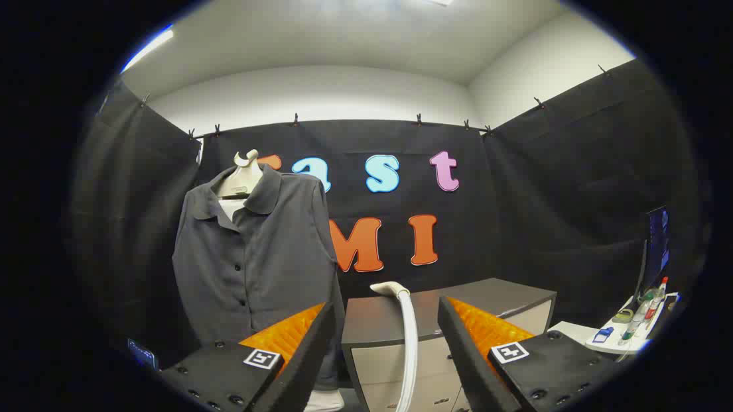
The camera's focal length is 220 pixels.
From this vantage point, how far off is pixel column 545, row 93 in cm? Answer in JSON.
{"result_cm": 111.5}
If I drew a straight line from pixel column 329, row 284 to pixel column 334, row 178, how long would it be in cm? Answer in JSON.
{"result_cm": 85.2}
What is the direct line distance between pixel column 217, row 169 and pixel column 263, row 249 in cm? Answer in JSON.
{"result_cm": 111.3}
